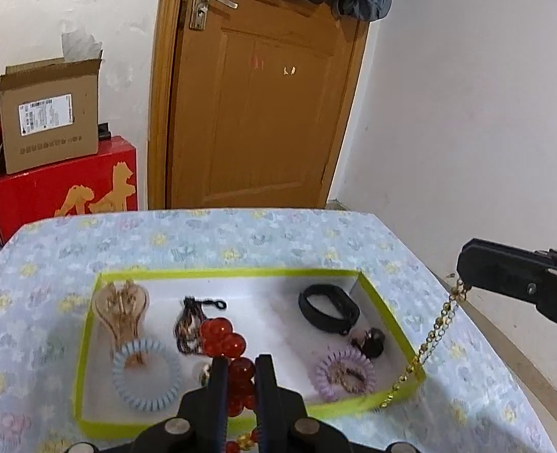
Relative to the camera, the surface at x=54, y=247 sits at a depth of 32 centimeters.
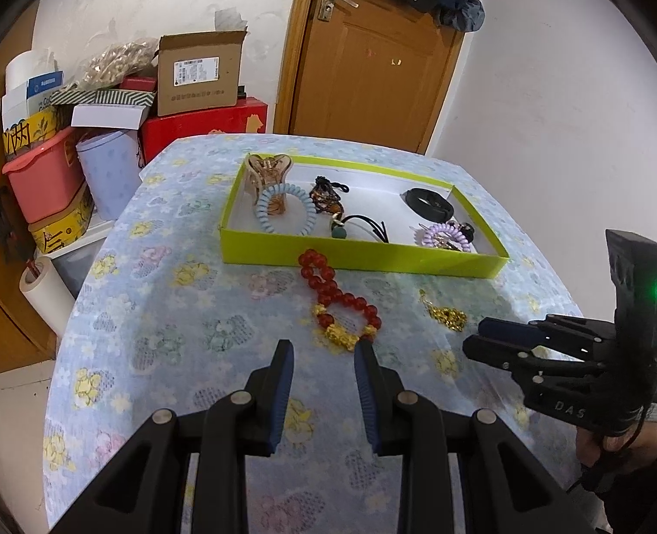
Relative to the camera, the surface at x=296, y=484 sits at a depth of 10 centimeters.
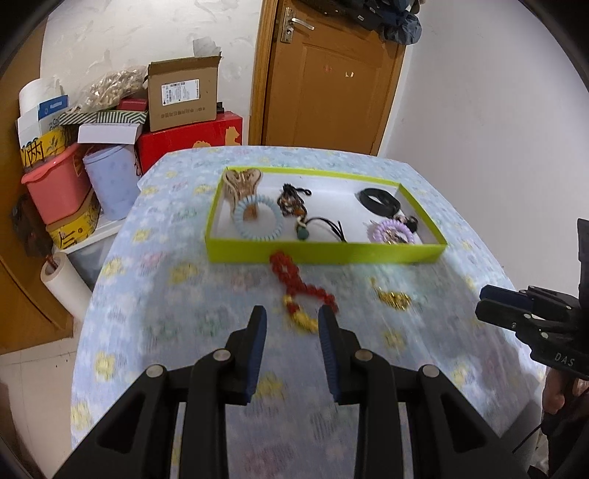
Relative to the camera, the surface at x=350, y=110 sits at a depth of 105 centimeters.
